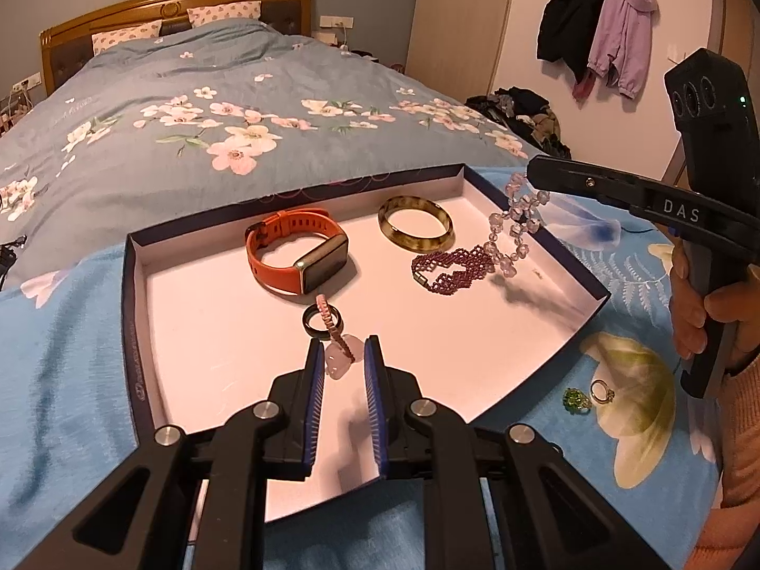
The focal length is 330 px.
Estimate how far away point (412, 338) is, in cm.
18.5
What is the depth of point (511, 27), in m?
1.310
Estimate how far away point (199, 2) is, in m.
1.293
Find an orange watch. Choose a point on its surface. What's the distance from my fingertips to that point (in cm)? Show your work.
Where the fingertips would meet: at (341, 348), depth: about 13.1 cm
Orange watch: at (299, 279), depth: about 18.6 cm
Ahead = object depth - fingertip depth = 18.6 - 13.1 = 5.5 cm
Right of the fingertips: about -2.5 cm
Down from the fingertips: about -2.6 cm
Straight-line distance = sqrt(ahead^2 + right^2 + down^2) = sqrt(5.5^2 + (-2.5)^2 + (-2.6)^2) = 6.6 cm
